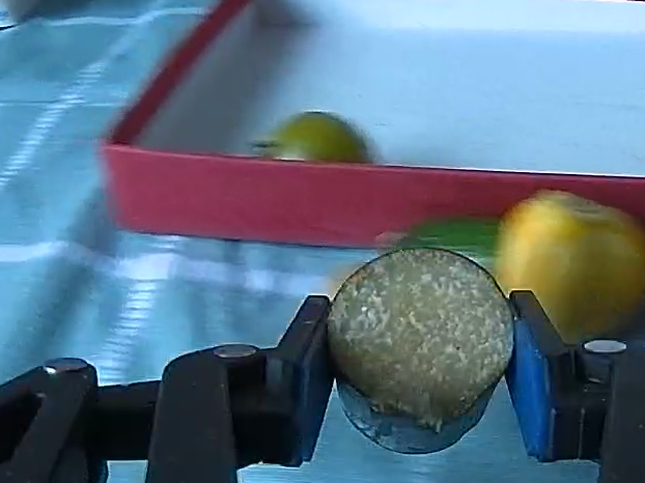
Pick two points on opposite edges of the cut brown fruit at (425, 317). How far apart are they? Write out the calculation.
Physical size: about 3.0 cm
Edge pixels: (388, 415), (451, 251)
Apparent size = sqrt((451 - 388)^2 + (415 - 251)^2) = 176 px
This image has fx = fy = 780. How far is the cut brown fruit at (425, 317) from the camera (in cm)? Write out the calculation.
Distance from the camera = focal length * physical size / apparent size = 780 * 3.0 / 176 = 13.3 cm
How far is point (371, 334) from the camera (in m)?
0.124
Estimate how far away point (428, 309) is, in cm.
12.6
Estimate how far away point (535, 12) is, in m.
0.385
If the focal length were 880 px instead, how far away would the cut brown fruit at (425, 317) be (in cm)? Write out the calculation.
Distance from the camera = focal length * physical size / apparent size = 880 * 3.0 / 176 = 15.0 cm
